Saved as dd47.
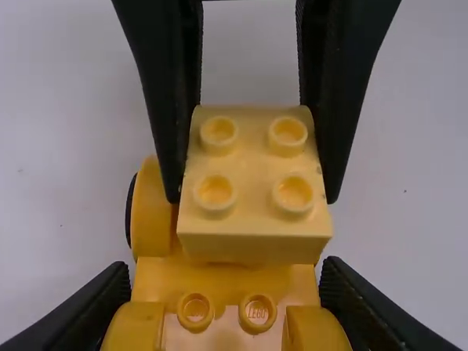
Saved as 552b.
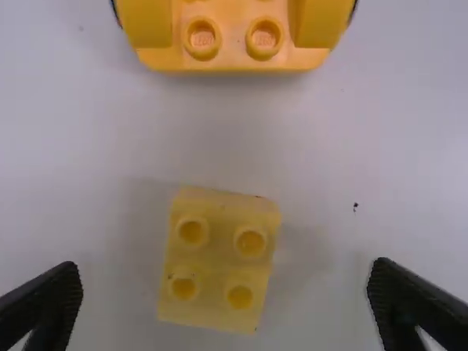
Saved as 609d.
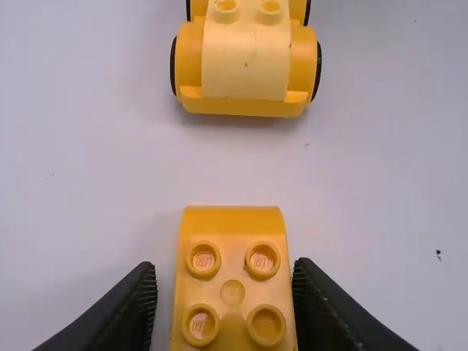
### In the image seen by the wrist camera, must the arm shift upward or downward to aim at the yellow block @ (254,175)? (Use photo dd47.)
Up.

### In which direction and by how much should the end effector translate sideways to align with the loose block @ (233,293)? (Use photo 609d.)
Right 0.2 cm.

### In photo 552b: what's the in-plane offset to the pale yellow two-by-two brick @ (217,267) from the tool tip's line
Left 0.2 cm, then up 0.7 cm.

